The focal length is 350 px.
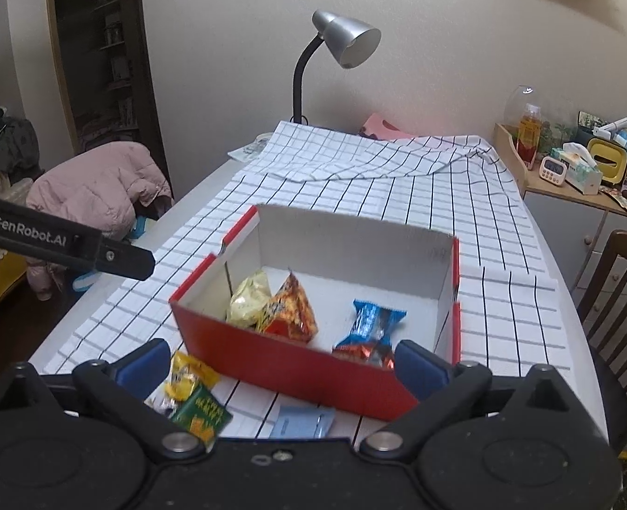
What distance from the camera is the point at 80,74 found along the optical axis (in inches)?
97.97

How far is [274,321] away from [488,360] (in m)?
0.270

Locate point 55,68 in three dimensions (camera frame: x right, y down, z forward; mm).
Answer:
(-1543, -1164, 1443)

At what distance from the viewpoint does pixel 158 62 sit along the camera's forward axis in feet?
3.578

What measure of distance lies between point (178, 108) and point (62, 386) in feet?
4.466

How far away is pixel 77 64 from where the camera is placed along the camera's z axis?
238.2cm

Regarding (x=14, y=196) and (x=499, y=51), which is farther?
(x=14, y=196)

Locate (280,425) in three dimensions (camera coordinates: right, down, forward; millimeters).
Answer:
(-30, 167, 309)

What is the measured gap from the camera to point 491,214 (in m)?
0.674

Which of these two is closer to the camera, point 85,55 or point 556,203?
point 556,203

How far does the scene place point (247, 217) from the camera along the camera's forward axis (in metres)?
0.456

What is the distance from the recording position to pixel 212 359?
356 mm

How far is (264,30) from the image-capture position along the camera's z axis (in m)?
0.966

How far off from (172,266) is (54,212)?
73.1cm

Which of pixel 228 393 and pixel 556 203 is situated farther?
pixel 556 203

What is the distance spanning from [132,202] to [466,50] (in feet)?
3.960

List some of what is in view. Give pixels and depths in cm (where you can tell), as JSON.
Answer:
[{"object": "dark red packet", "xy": [365, 353]}, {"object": "orange-red packet", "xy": [291, 311], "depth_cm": 36.3}, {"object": "desk lamp", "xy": [337, 44], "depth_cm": 72.3}, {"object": "green packet", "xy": [200, 412], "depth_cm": 30.0}, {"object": "pale yellow packet", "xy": [249, 297], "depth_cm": 41.9}, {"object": "cluttered side shelf", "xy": [567, 194], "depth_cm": 72.7}]

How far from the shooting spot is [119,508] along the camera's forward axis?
0.113 ft
